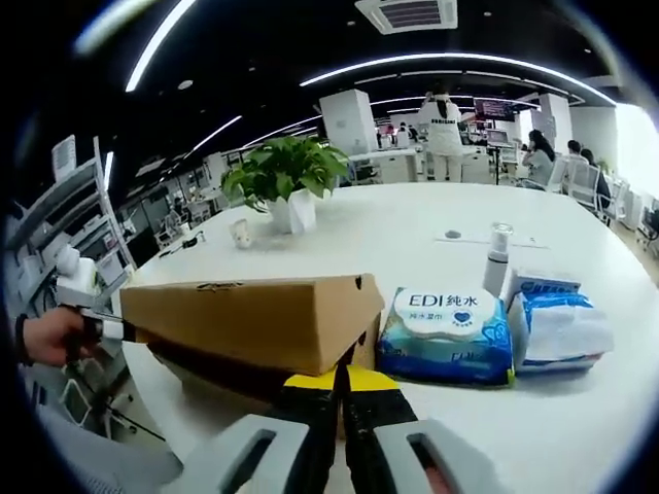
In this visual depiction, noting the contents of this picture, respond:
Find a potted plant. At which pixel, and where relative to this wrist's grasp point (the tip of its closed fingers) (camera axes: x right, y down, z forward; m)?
(286, 183), offset (-0.145, -0.256, 0.370)

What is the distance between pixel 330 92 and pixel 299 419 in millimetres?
5943

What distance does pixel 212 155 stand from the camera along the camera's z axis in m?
4.975

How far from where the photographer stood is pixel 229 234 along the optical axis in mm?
880

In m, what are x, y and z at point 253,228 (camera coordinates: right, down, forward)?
(-0.355, -0.148, 0.830)

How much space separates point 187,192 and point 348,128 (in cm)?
461.5

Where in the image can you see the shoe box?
[257,324]

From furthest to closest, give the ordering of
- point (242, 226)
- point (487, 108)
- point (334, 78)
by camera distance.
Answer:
1. point (334, 78)
2. point (487, 108)
3. point (242, 226)

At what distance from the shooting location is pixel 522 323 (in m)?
0.168

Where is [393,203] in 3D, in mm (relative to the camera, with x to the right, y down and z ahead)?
(187, -220, 736)

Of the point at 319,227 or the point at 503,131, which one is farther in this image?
the point at 503,131

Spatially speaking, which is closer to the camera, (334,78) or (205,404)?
(205,404)

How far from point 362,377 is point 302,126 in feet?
21.151

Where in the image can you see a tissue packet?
[556, 329]

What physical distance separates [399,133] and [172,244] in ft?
17.609

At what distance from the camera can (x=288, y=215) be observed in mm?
629

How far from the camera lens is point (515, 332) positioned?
0.605 ft

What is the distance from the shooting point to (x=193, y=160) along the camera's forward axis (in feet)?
14.982

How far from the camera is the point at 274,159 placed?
0.525m

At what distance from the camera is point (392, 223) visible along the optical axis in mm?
575
